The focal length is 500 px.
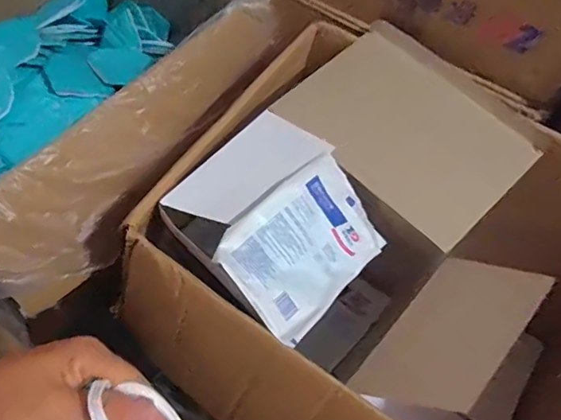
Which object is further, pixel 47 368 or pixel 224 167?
pixel 224 167

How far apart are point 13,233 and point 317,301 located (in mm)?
346

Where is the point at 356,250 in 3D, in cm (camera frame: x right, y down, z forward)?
(7.7, 4.5, 58.3)

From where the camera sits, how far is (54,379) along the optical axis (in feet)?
0.800

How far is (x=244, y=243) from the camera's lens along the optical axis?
20.03 inches

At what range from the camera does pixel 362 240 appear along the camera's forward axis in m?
0.592

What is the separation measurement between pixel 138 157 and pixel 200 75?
15.1cm

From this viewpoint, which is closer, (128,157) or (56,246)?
(56,246)

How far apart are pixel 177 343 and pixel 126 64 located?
0.520 meters

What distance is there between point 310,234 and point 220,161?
131 millimetres

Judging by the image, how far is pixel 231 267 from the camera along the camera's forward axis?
490 millimetres

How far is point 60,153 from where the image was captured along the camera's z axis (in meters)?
0.560

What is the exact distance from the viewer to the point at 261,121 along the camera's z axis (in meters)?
0.618

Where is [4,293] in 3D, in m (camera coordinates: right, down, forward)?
(-0.328, 0.101, 0.546)

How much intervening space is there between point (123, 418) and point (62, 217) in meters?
0.397

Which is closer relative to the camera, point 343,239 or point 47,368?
point 47,368

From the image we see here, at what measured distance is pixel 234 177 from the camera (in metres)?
0.578

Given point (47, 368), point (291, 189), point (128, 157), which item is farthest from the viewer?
point (128, 157)

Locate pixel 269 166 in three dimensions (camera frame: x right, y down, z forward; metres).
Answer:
(-0.017, -0.048, 0.581)

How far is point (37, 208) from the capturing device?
21.61 inches

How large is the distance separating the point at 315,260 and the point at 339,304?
203mm

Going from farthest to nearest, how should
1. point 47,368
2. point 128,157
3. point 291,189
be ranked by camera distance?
1. point 128,157
2. point 291,189
3. point 47,368

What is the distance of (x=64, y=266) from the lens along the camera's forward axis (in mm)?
591
